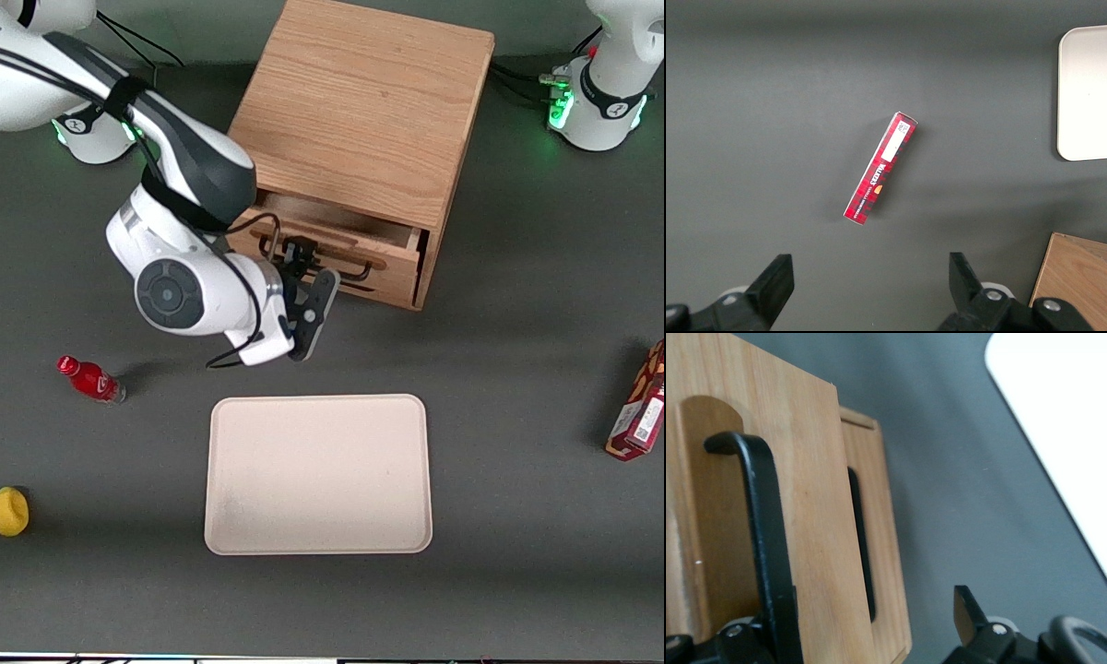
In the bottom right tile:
<question>Which way should I jog the tool to line it up with the handle at (762, 540), left or right?</question>
<answer>left</answer>
<question>What's the planar correction from the current tool axis to the wooden rail at (707, 527)? Give it in centimeters. Round it.</question>
<answer>left: 8 cm, then up: 4 cm</answer>
